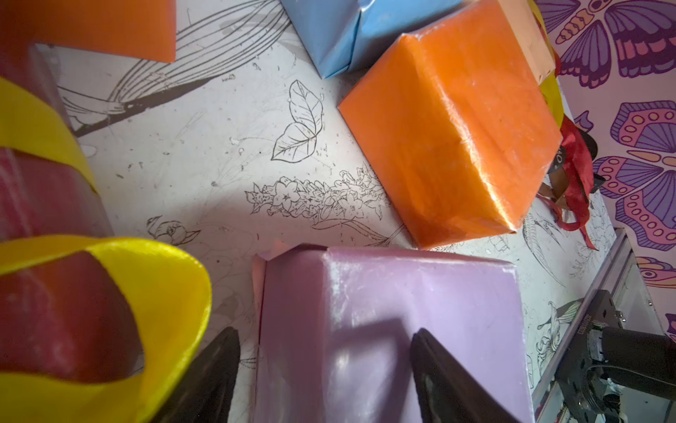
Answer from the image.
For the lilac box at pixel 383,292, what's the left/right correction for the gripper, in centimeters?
Right: 2 cm
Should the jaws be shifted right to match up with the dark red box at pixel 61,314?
No
